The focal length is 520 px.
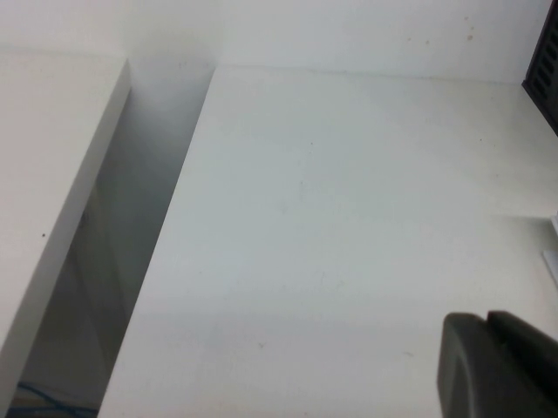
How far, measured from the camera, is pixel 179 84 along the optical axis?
1.982ft

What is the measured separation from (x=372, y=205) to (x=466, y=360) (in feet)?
1.038

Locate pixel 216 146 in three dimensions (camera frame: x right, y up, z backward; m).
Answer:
(-0.051, 0.060, -0.458)

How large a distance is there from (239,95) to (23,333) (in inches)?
12.18

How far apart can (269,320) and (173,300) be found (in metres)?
0.060

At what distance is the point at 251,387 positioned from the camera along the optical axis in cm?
27.9

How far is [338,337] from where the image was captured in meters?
0.307

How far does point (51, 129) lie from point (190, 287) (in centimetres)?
23.9

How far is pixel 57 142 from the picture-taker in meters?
0.458

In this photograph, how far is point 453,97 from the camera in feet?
1.815

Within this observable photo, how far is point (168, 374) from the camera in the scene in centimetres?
28.2

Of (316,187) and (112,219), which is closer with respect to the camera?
(316,187)

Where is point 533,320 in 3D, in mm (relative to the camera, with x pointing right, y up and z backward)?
(158, -64, -326)

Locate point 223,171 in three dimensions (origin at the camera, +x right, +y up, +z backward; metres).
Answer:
(-0.043, 0.036, -0.429)

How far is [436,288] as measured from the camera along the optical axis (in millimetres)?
341

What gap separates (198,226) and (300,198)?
0.273 feet

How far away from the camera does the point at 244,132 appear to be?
47.8 centimetres

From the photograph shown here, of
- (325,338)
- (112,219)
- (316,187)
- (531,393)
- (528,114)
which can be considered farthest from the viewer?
(112,219)

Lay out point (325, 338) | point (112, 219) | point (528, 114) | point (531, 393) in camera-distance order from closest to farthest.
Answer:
1. point (531, 393)
2. point (325, 338)
3. point (528, 114)
4. point (112, 219)

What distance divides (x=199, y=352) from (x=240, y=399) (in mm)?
37

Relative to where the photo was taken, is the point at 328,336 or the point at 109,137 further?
the point at 109,137

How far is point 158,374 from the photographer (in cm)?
28.2

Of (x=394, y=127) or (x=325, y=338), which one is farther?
(x=394, y=127)
